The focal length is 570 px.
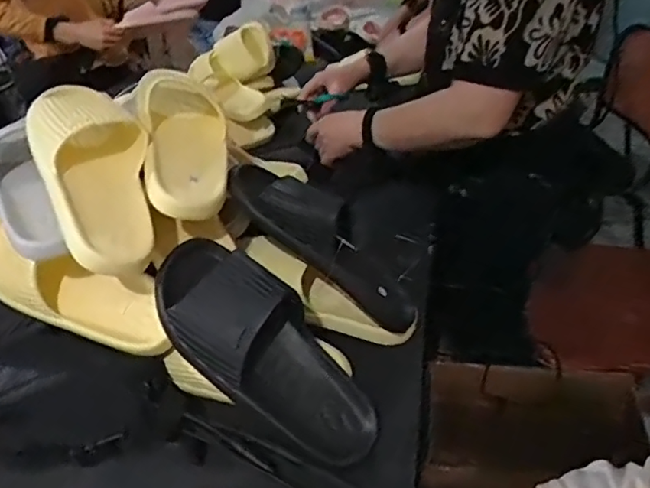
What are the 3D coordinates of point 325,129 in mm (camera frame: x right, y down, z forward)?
(1, -191, 960)

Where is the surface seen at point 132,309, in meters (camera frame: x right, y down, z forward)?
(-0.205, 0.070, 0.611)

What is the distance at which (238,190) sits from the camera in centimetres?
62.3

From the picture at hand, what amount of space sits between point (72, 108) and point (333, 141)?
1.515ft

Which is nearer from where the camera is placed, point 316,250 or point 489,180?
point 316,250

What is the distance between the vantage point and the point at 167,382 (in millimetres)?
638

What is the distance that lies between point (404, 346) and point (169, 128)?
1.251ft

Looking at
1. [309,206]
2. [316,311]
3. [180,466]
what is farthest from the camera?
[316,311]

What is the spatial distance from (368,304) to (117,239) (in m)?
0.290

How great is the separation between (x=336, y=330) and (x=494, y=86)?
380 mm

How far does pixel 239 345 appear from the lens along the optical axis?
53.7cm

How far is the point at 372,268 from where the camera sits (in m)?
0.675

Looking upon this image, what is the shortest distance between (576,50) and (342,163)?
40.5cm

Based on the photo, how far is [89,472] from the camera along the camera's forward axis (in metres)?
0.571

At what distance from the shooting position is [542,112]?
2.887 feet

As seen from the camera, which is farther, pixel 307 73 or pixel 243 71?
pixel 307 73

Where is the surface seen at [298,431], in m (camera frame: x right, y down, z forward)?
(-0.025, 0.179, 0.549)

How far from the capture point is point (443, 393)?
114.2 centimetres

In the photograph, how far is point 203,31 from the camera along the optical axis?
8.881 feet

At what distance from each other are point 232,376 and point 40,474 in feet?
0.740

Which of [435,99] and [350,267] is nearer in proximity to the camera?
[350,267]

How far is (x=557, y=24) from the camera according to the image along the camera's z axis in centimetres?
75.1

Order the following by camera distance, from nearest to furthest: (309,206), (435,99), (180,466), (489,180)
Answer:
(180,466) < (309,206) < (435,99) < (489,180)
